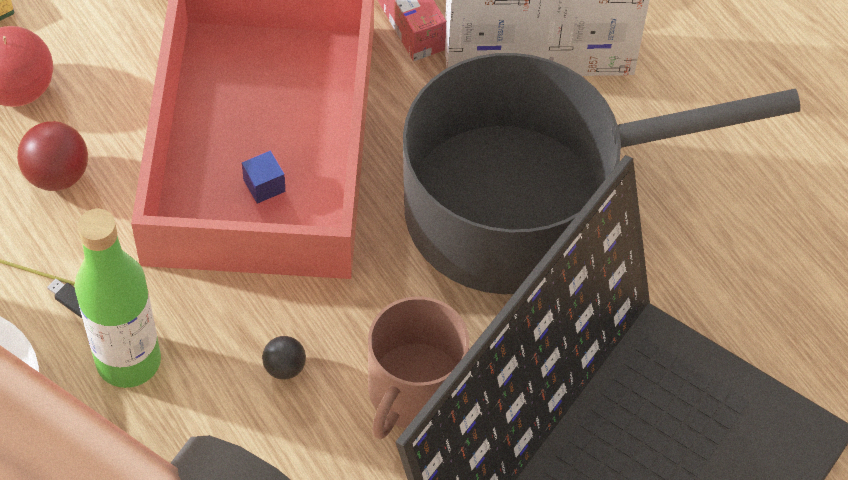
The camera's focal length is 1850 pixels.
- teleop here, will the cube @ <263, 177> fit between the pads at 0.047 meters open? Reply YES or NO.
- YES
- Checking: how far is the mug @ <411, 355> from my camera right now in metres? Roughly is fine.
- Depth: 1.7 meters.
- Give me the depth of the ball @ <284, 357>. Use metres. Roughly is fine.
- It's about 1.7 meters away.
